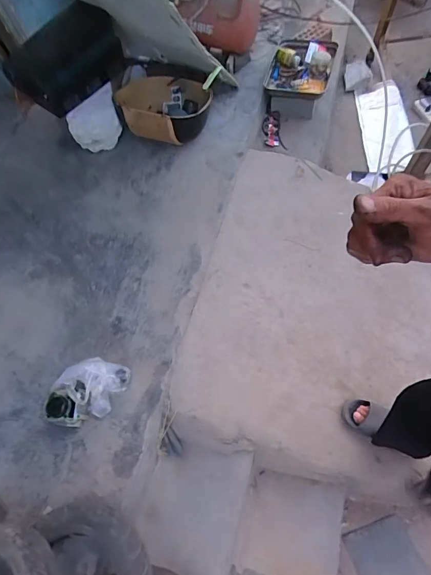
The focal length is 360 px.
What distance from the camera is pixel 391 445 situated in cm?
101.7

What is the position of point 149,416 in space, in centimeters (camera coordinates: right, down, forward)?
(-19.0, 37.1, 102.1)

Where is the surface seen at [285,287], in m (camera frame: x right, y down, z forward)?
(0.239, 0.001, 1.222)

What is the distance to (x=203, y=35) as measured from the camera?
130.5cm

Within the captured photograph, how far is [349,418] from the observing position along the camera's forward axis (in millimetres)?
1100

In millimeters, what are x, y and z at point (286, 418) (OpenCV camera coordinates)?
(216, 400, 1085)

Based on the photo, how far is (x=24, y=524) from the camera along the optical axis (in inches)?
36.94

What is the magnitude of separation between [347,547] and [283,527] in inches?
10.58

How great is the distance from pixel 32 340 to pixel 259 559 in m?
0.957

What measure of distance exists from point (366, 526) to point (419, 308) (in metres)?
0.756

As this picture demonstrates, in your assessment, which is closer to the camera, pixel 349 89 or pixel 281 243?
pixel 281 243

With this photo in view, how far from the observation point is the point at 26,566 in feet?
2.381

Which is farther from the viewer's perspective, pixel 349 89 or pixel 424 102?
pixel 424 102

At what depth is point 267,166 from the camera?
4.449 feet

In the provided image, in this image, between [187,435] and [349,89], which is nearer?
[187,435]

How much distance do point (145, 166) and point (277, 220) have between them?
0.547 meters

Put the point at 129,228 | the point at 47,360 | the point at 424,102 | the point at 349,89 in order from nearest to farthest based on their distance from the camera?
1. the point at 47,360
2. the point at 129,228
3. the point at 349,89
4. the point at 424,102

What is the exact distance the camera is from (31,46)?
1.013 metres

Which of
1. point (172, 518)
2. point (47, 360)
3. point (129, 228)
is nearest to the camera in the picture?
point (172, 518)

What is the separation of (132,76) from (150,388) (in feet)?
3.866

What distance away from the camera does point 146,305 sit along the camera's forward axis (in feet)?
3.769

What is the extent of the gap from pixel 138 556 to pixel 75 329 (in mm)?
645

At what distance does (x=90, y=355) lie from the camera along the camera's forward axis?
3.654ft
